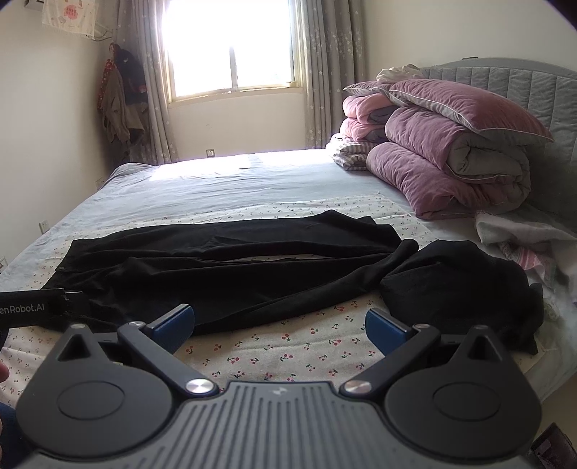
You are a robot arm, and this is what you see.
[request] Distance to the spot at pixel x=287, y=132 exceeds distance to the spot at pixel x=60, y=216 by how much?
[reply] 0.98 m
[request] When you look at this photo, can you tell me which of the two, the spot at pixel x=321, y=130 or the spot at pixel x=127, y=200, is positioned farther away from the camera that took it?
[reply] the spot at pixel x=321, y=130
[request] what depth is the spot at pixel x=211, y=129 at
[reply] 2.44 m
[request] Out of the spot at pixel x=499, y=233 and the spot at pixel x=508, y=184, which is closer in?
[reply] the spot at pixel x=499, y=233
[request] Calculate the distance from the spot at pixel x=60, y=216 to the spot at pixel x=211, y=129.
[reply] 1.62 m
